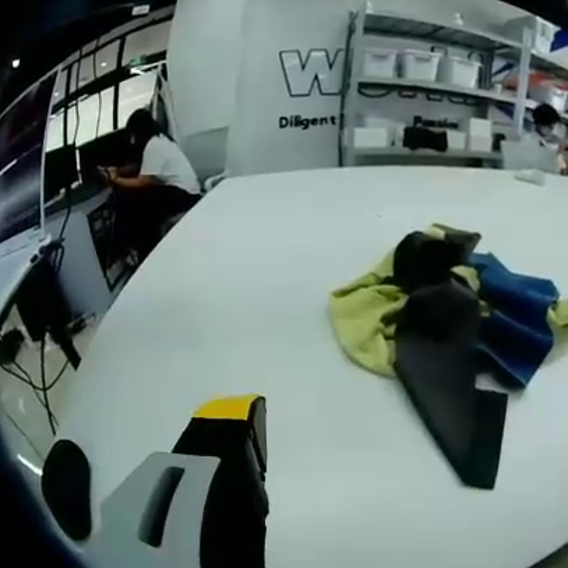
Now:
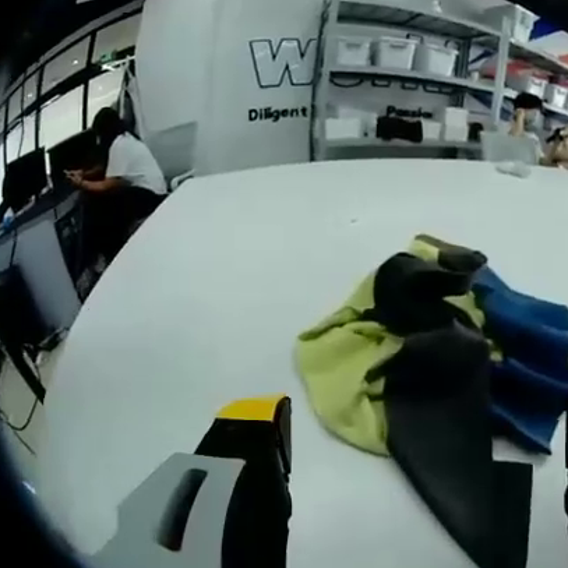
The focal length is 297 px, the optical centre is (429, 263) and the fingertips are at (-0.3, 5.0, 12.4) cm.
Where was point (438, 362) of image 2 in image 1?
[435, 309]
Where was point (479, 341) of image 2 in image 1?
[473, 299]
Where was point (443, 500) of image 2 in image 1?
[432, 411]
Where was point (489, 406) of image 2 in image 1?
[477, 346]
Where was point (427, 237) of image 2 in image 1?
[440, 225]
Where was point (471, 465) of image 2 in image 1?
[458, 391]
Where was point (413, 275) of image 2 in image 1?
[420, 244]
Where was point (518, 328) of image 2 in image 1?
[506, 292]
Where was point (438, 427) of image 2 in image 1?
[434, 358]
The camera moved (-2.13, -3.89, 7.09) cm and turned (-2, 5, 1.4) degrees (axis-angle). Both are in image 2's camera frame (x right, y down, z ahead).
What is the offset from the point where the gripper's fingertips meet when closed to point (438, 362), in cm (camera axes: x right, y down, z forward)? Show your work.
In image 1: (435, 309)
Lens distortion: too large to triangulate
Depth ≈ 20.8 cm
Right of the camera ≈ 0.7 cm
Down from the camera ≈ 7.2 cm
From the fingertips = (right, down, depth) − fingertips = (0.7, 7.2, 20.8) − (-0.3, 5.0, 12.4) = (1.0, 2.2, 8.4) cm
Between the fingers? no
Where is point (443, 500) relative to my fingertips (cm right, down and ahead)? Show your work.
In image 1: (432, 411)
Lens distortion: too large to triangulate
Depth ≈ 13.6 cm
Right of the camera ≈ 0.8 cm
Down from the camera ≈ 14.2 cm
From the fingertips = (right, down, depth) − fingertips = (0.8, 14.2, 13.6) − (-0.3, 5.0, 12.4) = (1.1, 9.2, 1.2) cm
Between the fingers? no
